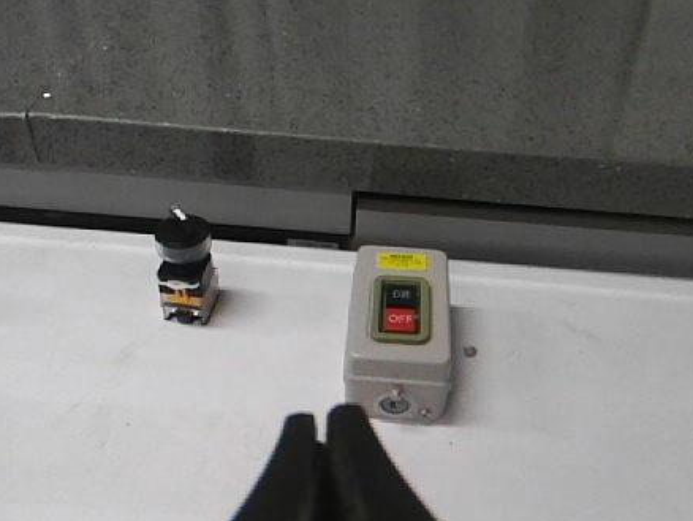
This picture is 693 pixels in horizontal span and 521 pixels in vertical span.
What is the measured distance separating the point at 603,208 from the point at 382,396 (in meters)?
0.20

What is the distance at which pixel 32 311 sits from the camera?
507 millimetres

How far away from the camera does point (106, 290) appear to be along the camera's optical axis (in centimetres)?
52.4

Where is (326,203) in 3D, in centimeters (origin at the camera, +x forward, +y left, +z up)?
(55.6, 1.4, 4.1)

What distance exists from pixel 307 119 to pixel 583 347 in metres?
0.23

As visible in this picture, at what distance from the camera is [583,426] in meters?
0.45

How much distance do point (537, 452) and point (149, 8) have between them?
1.580ft

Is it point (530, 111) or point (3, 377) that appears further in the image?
point (530, 111)

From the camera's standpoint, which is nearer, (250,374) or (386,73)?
(250,374)

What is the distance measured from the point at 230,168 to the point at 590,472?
29.0 cm

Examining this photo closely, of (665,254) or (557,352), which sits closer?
(557,352)

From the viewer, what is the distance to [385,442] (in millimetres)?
434

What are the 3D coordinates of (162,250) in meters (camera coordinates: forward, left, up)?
(0.464, 0.111, 0.006)

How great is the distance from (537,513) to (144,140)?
332mm

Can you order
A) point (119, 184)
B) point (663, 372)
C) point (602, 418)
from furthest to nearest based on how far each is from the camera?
point (119, 184)
point (663, 372)
point (602, 418)

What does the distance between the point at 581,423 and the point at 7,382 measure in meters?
0.34

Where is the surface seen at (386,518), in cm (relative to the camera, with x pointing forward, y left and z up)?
(8.2, -0.4, -2.7)

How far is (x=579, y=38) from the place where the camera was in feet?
2.11

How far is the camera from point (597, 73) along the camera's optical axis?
1.938ft

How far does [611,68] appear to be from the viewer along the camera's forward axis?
23.58 inches

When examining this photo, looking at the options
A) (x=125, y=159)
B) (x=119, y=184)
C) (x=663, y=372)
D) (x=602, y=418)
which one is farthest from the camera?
(x=119, y=184)

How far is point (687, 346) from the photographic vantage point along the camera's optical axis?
1.650 ft

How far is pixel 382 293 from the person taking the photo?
17.79 inches
